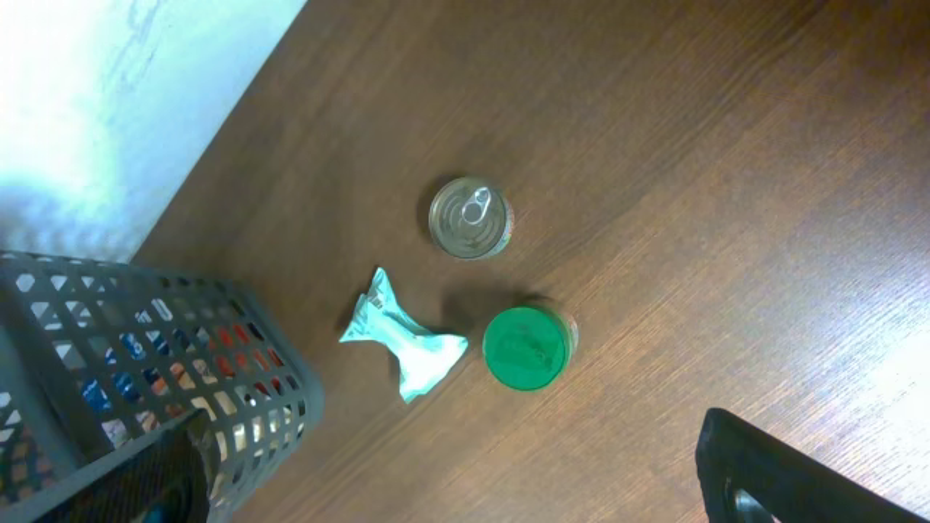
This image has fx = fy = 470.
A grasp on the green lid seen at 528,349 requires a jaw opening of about 7 cm.
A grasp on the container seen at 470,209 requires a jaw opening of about 8 cm.
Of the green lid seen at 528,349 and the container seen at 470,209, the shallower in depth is the green lid.
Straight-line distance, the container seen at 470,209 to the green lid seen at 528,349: 14 cm.
